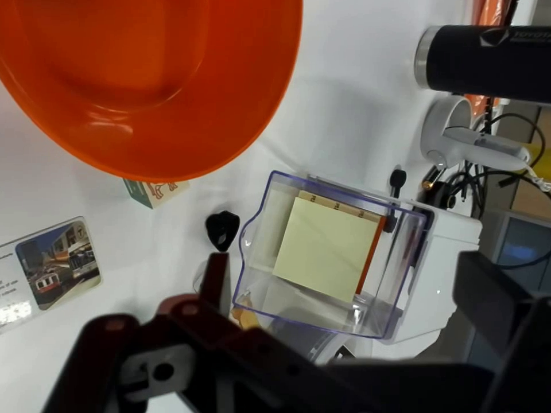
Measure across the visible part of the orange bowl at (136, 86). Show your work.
Real size ≈ 15.5 cm
Edge pixels: (7, 91), (286, 91)
Apparent size = 286 − 7 = 279 px
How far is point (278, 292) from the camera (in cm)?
44.7
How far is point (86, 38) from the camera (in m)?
0.238
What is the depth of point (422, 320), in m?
0.363
